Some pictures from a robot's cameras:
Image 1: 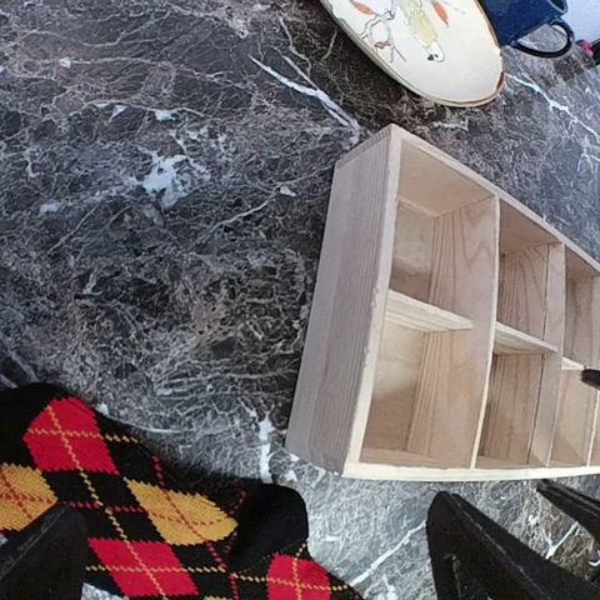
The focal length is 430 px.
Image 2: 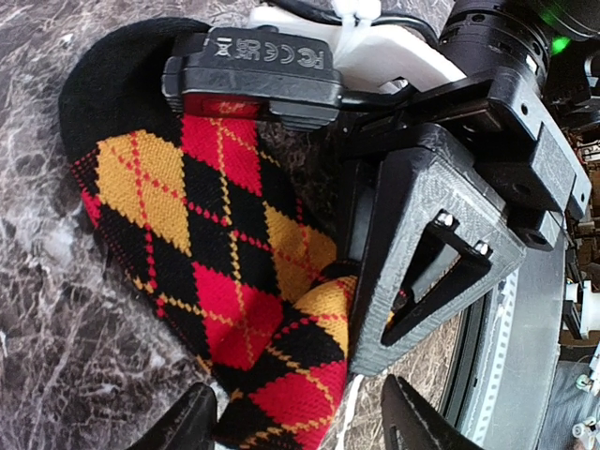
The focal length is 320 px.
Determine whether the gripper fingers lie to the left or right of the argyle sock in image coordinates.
right
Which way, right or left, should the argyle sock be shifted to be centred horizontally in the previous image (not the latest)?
right
